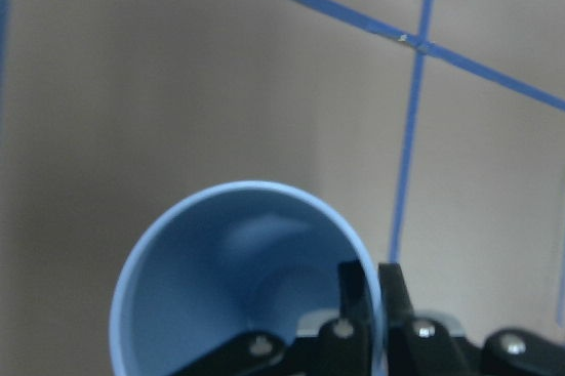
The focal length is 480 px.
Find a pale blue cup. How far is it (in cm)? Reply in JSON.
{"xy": [242, 257], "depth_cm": 20.6}
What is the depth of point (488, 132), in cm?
39.3
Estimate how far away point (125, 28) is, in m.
0.222
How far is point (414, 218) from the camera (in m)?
0.349
